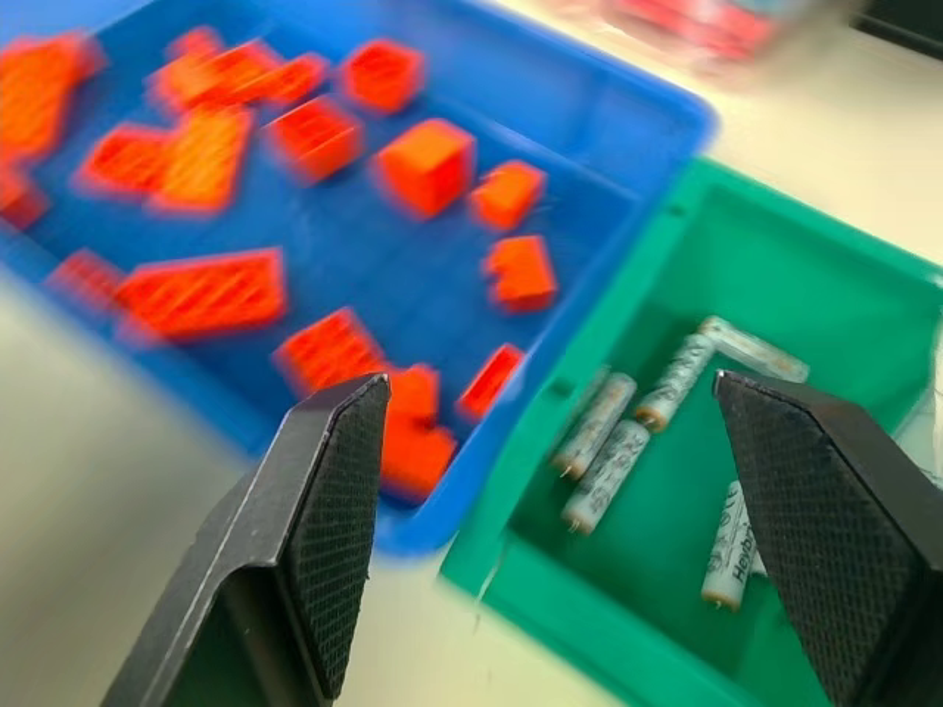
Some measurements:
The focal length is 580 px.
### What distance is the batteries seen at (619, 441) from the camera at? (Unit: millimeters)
approx. 232mm

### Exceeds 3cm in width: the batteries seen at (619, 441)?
no

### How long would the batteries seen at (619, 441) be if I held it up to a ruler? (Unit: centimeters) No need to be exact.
approx. 5cm

